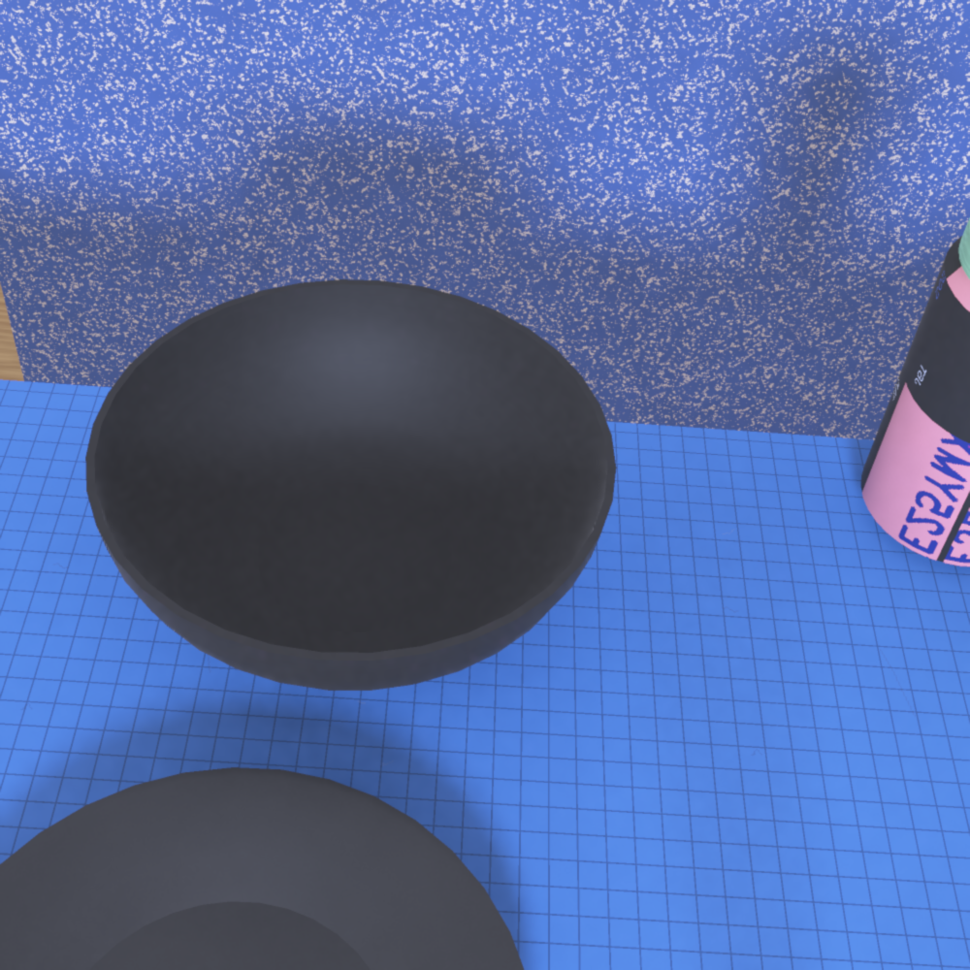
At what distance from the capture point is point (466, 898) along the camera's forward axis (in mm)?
422

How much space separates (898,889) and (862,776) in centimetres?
4.2

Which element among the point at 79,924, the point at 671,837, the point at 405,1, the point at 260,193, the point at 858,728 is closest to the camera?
the point at 79,924

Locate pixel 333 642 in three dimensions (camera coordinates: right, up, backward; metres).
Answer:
(-0.055, -0.057, -0.499)

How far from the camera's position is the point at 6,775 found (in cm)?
46.0

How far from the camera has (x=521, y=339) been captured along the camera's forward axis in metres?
0.536

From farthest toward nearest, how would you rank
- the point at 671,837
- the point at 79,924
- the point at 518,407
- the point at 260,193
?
the point at 260,193
the point at 518,407
the point at 671,837
the point at 79,924

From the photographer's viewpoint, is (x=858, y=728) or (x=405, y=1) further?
(x=405, y=1)

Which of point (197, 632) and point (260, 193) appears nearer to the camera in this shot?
point (197, 632)

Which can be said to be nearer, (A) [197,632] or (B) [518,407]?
(A) [197,632]

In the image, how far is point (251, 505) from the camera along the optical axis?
0.540 m

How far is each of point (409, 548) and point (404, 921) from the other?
0.508ft

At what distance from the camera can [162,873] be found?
43.0 cm

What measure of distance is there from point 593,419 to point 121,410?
0.172 metres

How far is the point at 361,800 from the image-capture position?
0.441m

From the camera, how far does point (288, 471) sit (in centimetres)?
55.3

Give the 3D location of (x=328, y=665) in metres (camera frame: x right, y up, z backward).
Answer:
(-0.048, -0.056, -0.426)

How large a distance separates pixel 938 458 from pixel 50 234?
0.667m

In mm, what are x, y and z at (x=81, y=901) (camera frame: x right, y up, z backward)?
(-123, -127, -420)

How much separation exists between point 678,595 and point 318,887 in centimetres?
18.1

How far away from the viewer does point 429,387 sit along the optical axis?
562mm

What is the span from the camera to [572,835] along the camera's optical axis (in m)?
0.458

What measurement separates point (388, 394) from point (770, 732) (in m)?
0.202
